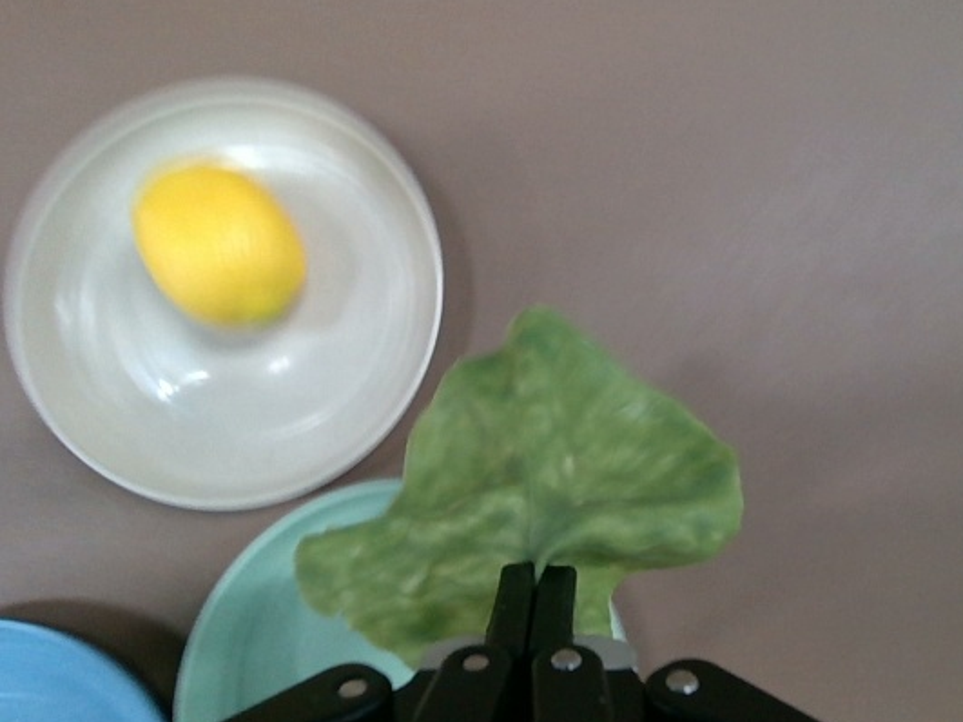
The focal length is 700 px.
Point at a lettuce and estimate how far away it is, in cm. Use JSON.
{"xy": [546, 458], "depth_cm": 16.8}
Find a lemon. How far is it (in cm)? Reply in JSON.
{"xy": [220, 245], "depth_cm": 28.4}
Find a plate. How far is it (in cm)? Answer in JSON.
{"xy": [200, 418], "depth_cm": 32.6}
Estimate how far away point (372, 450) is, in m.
0.34
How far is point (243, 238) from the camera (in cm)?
28.8
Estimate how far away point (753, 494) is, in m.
0.35
